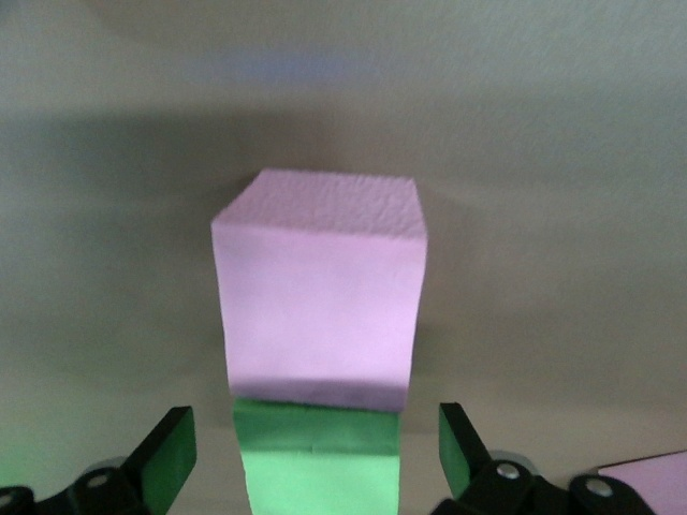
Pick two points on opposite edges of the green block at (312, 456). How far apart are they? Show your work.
Real span: about 5.6 cm
Endpoints: (242, 456), (398, 456)
Span in pixels = 398 - 242 = 156 px
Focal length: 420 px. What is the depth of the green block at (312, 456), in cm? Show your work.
Distance = focal length * real span / span in pixels = 420 * 5.6 / 156 = 15.1 cm
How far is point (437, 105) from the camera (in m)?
0.154
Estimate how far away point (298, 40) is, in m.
0.147
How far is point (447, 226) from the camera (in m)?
0.176
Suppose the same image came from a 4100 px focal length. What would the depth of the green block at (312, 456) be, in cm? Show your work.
Distance = focal length * real span / span in pixels = 4100 * 5.6 / 156 = 147.2 cm
